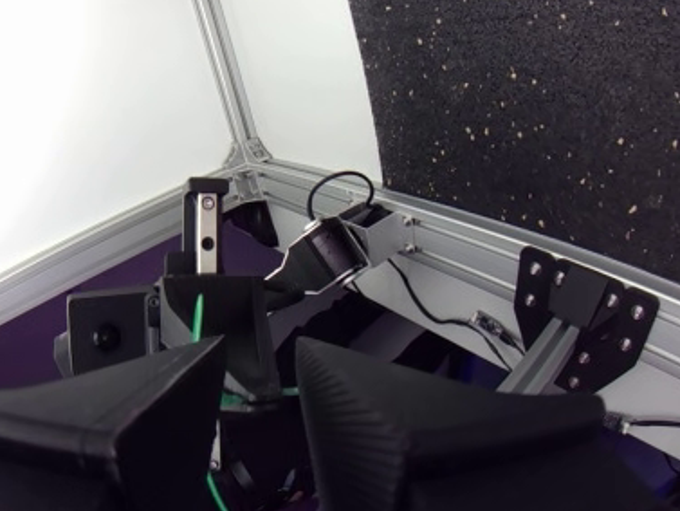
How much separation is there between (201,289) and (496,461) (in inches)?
6.02

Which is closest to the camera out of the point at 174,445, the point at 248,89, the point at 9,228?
the point at 174,445

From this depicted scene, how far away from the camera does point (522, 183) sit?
384 mm

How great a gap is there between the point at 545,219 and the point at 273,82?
48.9 cm

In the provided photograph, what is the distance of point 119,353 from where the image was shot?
0.620 ft

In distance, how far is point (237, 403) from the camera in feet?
0.400

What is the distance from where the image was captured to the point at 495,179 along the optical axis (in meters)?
0.409

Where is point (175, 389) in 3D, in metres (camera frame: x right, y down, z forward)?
(-0.027, 0.023, 0.063)

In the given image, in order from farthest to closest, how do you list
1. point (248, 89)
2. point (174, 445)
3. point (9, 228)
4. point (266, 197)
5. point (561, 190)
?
1. point (266, 197)
2. point (248, 89)
3. point (9, 228)
4. point (561, 190)
5. point (174, 445)

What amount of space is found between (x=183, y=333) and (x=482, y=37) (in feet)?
1.176

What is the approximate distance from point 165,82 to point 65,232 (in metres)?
0.339

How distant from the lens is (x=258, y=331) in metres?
0.161

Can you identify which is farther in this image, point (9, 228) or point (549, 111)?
point (9, 228)

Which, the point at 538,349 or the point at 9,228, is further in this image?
the point at 9,228

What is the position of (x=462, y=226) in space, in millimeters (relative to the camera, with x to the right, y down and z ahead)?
(139, -31, 449)

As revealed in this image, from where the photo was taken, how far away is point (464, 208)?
1.518ft

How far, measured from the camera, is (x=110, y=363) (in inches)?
7.35

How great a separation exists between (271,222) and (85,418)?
2.860ft

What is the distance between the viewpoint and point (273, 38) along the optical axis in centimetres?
58.5

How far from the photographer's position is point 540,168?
36.1cm

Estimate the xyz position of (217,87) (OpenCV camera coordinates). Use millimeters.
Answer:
(-234, -333, 737)

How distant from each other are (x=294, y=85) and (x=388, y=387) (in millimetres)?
618

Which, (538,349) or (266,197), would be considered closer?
(538,349)
